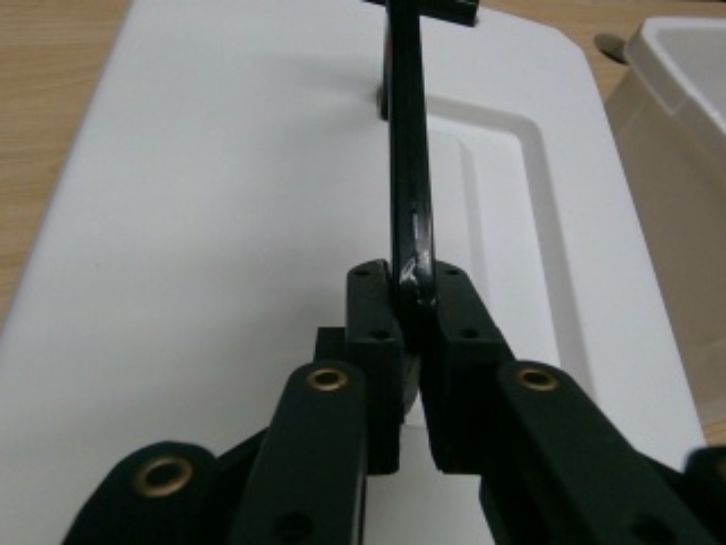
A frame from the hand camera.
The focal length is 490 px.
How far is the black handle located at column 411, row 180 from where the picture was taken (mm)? It's roughly 95 mm from the lens.
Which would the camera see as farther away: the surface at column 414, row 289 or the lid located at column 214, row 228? The more distant is the lid located at column 214, row 228.
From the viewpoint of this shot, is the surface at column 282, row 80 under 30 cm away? Yes.
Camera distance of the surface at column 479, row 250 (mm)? Roughly 195 mm from the viewpoint.
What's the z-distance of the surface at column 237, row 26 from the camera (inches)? 8.3 in, roughly.
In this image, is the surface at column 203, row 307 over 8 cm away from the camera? Yes.
